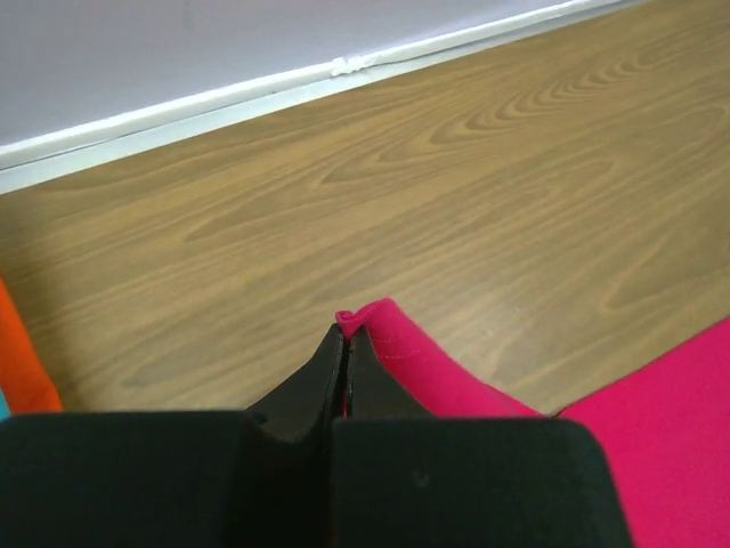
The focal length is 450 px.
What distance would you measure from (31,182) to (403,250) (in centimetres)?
23.9

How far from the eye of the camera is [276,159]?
310 millimetres

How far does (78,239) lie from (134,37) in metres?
0.124

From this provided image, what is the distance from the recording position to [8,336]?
8.23 inches

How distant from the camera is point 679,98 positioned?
15.97 inches

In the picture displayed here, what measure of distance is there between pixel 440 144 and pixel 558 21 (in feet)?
0.643

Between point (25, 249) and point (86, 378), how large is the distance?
0.087 m

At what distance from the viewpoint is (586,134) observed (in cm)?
37.0

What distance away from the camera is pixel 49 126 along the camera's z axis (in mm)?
283

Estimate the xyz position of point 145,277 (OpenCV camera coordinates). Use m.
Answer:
(-0.134, -0.001, 0.268)

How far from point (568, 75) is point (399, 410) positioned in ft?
1.333

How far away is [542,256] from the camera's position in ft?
1.060

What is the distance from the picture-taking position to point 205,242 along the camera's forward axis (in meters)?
0.281

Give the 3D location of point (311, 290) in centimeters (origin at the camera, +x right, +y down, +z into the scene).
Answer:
(-3.5, 0.7, 28.4)

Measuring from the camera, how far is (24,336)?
215 mm

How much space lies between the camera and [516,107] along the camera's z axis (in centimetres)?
36.5

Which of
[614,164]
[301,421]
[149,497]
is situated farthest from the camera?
[614,164]

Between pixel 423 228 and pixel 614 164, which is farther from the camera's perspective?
pixel 614 164

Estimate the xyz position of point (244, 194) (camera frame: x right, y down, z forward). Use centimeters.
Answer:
(-8.2, -5.6, 29.7)

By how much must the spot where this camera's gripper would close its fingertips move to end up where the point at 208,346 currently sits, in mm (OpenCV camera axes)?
(-87, 21, 112)

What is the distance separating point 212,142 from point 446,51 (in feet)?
0.684

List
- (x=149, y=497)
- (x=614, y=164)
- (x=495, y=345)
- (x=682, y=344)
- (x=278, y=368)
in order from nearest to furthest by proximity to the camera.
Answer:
1. (x=149, y=497)
2. (x=278, y=368)
3. (x=495, y=345)
4. (x=682, y=344)
5. (x=614, y=164)

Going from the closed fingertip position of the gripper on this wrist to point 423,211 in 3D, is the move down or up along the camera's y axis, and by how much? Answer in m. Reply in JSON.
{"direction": "up", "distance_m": 0.067}

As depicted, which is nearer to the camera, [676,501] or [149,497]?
[149,497]

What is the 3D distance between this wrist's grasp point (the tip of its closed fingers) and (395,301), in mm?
144

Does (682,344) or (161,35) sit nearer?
(161,35)

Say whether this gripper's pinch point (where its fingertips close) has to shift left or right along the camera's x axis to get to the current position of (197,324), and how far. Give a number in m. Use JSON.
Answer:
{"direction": "left", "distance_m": 0.095}
